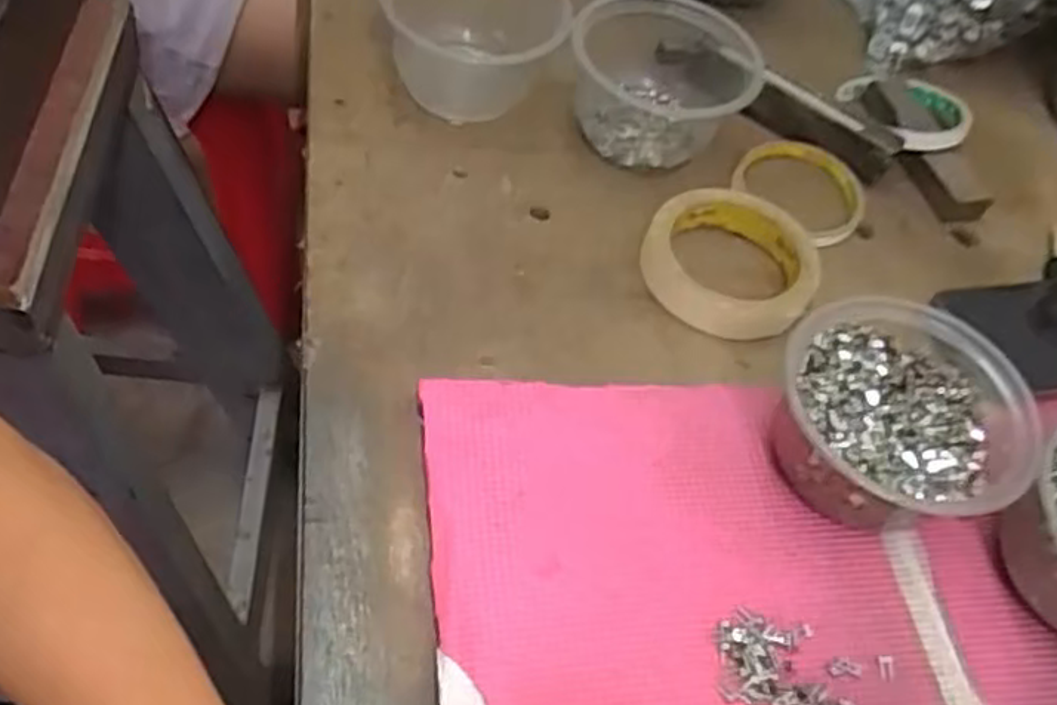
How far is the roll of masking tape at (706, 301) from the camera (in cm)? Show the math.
Opposite edges: (638, 264), (821, 264)
Real size ≈ 10.6 cm
Size in pixels = 821 − 638 = 183 px
Focal length ≈ 920 px
Depth = focal length × real size / size in pixels = 920 × 10.6 / 183 = 53.3 cm
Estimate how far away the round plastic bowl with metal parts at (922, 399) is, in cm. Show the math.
Opposite edges: (768, 430), (1042, 432)
Real size ≈ 13.1 cm
Size in pixels = √((1042 − 768)² + (432 − 430)²) = 274 px
Depth = focal length × real size / size in pixels = 920 × 13.1 / 274 = 44.0 cm
